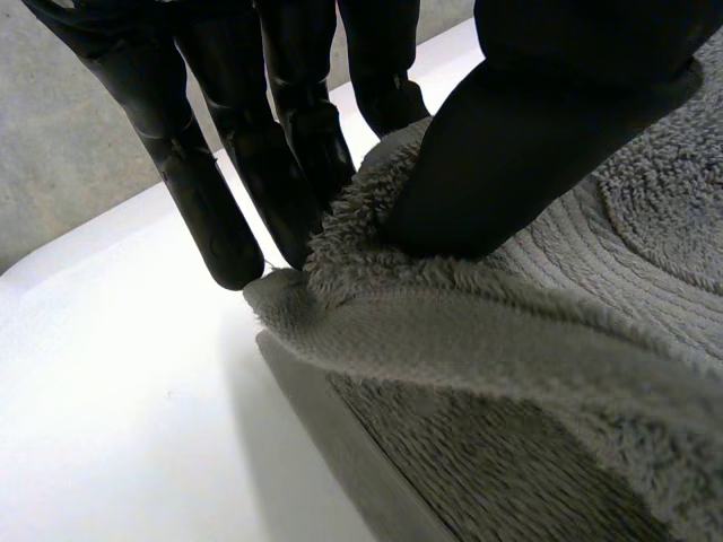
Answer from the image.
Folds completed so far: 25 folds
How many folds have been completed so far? A total of 25 folds have been completed so far.
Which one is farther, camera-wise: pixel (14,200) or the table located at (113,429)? Pixel (14,200).
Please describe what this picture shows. A black robotic hand is gripping the corner of a grey towel that lies on a white surface.
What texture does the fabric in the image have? A fuzzy, looped pile with ribbed bands
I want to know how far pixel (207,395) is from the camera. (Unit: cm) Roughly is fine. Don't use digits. Twenty-one centimetres.
